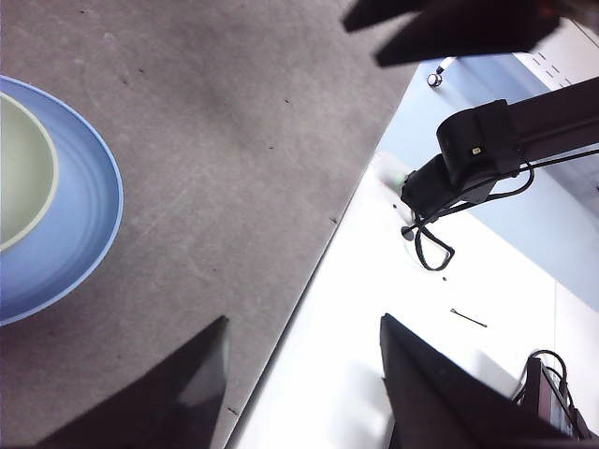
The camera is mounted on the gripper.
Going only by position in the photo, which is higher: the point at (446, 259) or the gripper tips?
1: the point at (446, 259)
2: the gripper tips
1
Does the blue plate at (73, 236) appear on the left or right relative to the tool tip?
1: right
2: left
2
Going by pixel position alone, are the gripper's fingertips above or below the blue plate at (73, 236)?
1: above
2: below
2
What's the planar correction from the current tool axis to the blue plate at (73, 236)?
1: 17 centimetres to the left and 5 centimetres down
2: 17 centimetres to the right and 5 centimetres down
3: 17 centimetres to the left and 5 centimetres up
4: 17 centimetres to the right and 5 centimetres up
1
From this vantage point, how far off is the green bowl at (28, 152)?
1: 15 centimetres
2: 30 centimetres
2
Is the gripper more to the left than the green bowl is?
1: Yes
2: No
2
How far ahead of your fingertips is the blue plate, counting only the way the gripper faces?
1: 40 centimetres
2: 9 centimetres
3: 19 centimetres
3
